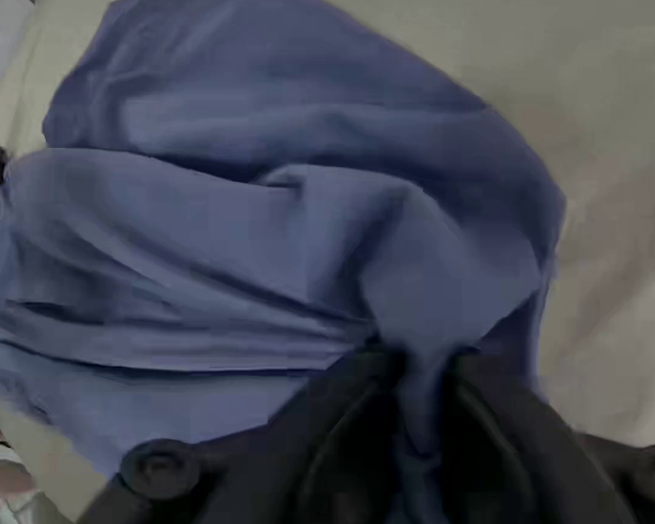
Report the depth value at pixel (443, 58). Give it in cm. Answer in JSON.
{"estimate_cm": 12.4}

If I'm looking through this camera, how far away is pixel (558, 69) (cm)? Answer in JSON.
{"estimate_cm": 10.3}

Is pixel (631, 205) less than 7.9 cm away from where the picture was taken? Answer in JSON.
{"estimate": false}

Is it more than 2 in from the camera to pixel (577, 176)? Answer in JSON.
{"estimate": true}

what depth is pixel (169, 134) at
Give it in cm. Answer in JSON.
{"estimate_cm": 17.8}

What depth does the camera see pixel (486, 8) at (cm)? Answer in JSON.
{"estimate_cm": 11.8}

